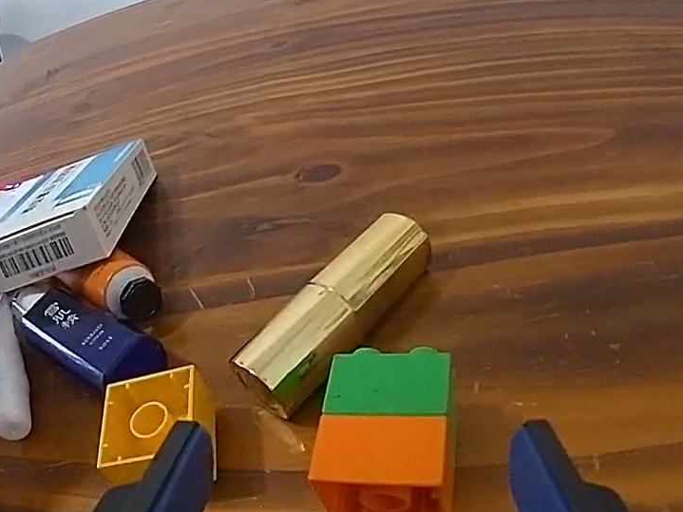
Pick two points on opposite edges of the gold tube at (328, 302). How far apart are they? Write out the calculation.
Physical span ~ 2.5 cm
Edges: (309, 283), (363, 336)
Span in the image = sqrt((363 - 309)**2 + (336 - 283)**2) = 76 px
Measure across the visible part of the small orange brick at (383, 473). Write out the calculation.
Physical span ~ 3.4 cm
Edges: (309, 472), (452, 474)
Span in the image = sqrt((452 - 309)**2 + (474 - 472)**2) = 143 px
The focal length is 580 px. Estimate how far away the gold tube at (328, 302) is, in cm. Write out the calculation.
Distance from the camera = focal length * physical span / span in the image = 580 * 2.5 / 76 = 19.1 cm
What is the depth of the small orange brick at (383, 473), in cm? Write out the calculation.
Distance from the camera = focal length * physical span / span in the image = 580 * 3.4 / 143 = 13.8 cm
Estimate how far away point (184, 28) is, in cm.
53.3
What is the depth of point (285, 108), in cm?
34.1
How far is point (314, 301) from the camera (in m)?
0.19
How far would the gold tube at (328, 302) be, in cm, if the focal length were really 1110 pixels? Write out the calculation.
Distance from the camera = focal length * physical span / span in the image = 1110 * 2.5 / 76 = 36.5 cm
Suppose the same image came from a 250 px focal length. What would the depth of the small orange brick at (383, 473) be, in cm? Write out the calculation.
Distance from the camera = focal length * physical span / span in the image = 250 * 3.4 / 143 = 5.9 cm
